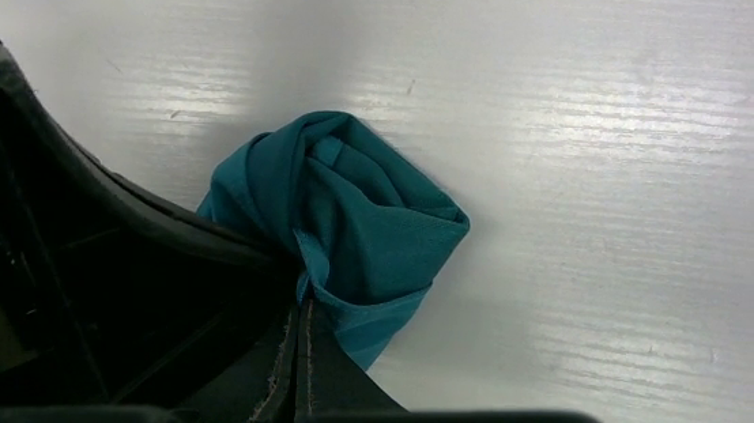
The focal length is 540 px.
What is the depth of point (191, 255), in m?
0.133
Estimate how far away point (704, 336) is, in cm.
16.5
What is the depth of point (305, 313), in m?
0.133
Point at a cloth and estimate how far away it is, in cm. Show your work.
Position in the image: (316, 188)
Endpoints: (253, 139), (423, 298)
Span in pixels = √((423 − 253)² + (298 − 139)²) = 233 px
Actual span ≈ 7.2 cm
Depth = focal length × actual span / span in pixels = 540 × 7.2 / 233 = 16.7 cm
